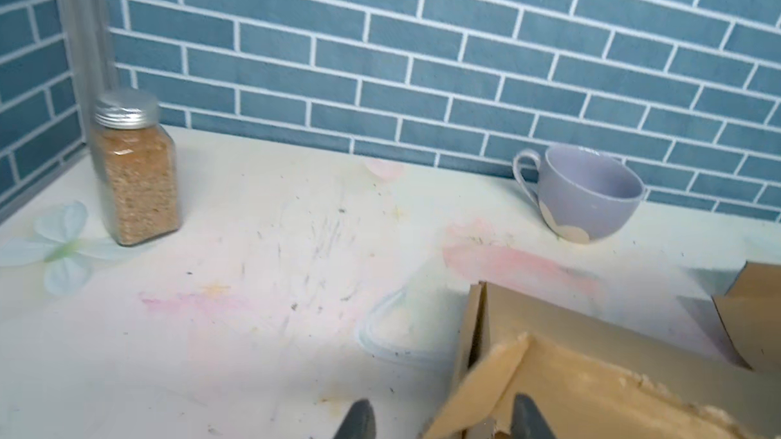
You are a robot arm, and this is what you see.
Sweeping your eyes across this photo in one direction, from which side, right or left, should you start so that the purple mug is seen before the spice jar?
right
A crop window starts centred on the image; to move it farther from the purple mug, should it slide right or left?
left
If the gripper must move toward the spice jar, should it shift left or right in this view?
left
